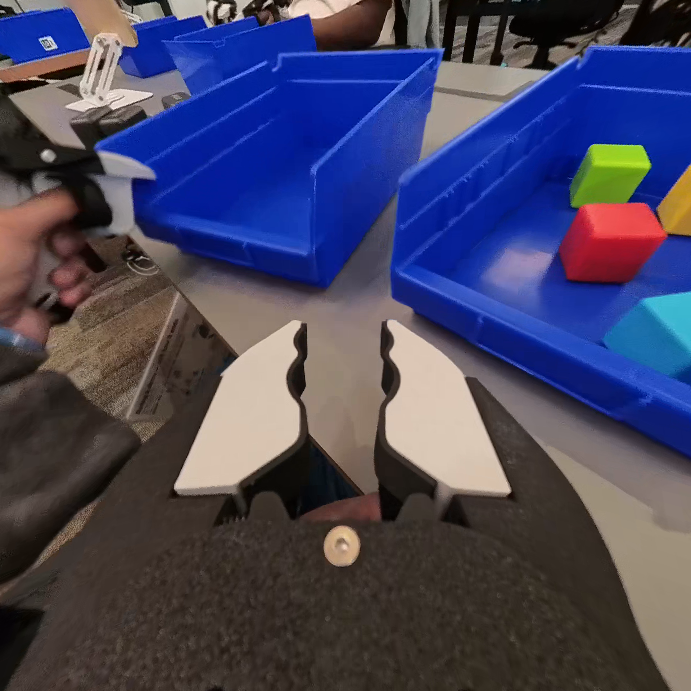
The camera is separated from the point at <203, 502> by 5.9 centimetres.
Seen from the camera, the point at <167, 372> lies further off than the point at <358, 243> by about 22.3 centimetres.
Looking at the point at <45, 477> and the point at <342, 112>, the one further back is the point at <342, 112>.
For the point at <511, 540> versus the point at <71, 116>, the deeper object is the point at <71, 116>.
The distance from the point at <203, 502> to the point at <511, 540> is 6.0 centimetres.
